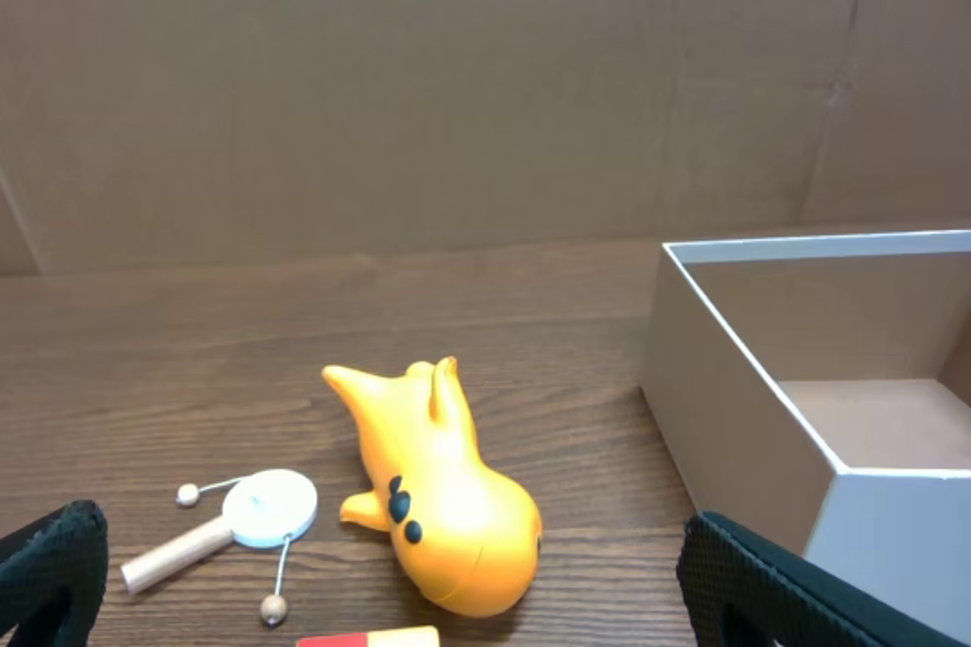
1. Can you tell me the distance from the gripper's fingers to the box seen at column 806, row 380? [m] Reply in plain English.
The distance from the fingertips to the box seen at column 806, row 380 is 0.381 m.
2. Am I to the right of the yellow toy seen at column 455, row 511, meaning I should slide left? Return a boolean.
False
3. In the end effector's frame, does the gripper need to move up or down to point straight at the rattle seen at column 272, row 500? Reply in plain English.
For pointing at the rattle seen at column 272, row 500, the required vertical shift in the tool frame is down.
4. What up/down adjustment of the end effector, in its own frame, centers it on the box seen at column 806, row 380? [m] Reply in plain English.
For the arm to point straight at the box seen at column 806, row 380, its up/down shift in the tool frame is 0.123 m down.
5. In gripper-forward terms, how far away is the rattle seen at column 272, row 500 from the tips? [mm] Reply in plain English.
The approach depth from the fingertips to the rattle seen at column 272, row 500 is about 169 mm.
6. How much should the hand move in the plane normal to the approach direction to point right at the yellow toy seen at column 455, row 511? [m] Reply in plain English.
The sideways and vertical offset from the gripper's axis to the yellow toy seen at column 455, row 511 is 0.023 m right and 0.099 m down.
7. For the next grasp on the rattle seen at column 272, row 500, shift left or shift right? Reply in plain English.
Compared with the jaws, the rattle seen at column 272, row 500 is off to the left.
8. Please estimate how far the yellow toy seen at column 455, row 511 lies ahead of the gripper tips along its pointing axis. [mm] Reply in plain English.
The forward offset of the yellow toy seen at column 455, row 511 from the gripper's fingertips along the gripper's axis is 108 mm.
